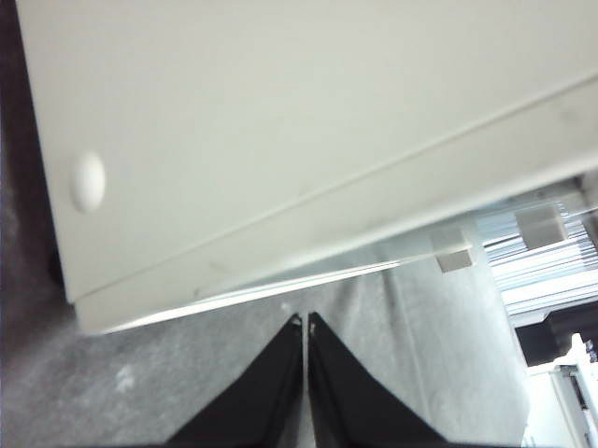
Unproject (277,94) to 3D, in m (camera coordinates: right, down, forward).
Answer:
(-0.007, -0.031, 0.102)

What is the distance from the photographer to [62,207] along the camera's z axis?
14.4 centimetres

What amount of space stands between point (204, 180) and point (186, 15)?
46mm

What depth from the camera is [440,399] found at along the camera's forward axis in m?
0.456

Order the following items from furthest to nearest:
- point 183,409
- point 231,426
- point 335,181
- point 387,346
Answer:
point 387,346, point 183,409, point 335,181, point 231,426

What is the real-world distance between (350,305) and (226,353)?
0.507ft

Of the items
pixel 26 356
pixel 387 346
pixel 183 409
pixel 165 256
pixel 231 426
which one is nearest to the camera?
pixel 231 426

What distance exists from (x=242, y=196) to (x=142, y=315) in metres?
0.050

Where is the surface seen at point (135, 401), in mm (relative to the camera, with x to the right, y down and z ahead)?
(-74, 77, 185)

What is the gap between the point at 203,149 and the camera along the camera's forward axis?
11.3cm

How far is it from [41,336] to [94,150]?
0.079 m

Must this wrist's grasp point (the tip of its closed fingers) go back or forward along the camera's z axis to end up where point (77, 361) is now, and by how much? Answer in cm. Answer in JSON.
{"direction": "forward", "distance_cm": 3.8}

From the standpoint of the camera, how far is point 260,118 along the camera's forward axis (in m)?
0.104

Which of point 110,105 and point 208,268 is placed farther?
point 110,105

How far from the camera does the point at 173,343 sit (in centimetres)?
21.0

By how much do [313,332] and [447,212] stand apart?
0.043 m

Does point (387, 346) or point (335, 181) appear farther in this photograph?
point (387, 346)

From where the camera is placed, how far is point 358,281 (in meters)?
0.391

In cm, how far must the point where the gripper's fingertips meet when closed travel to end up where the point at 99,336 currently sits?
10.2

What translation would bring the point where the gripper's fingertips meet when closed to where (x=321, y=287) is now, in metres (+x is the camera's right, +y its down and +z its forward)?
(0.013, 0.023, 0.204)

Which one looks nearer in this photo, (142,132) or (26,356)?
(142,132)

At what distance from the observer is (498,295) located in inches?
34.85

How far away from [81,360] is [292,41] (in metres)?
0.150

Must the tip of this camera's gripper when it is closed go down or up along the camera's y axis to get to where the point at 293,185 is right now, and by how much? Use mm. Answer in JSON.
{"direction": "up", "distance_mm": 36}

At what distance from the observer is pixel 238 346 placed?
0.244 m

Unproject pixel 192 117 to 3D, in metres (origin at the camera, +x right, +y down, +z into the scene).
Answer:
(-0.031, -0.029, 0.115)

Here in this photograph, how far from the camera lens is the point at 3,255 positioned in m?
0.161
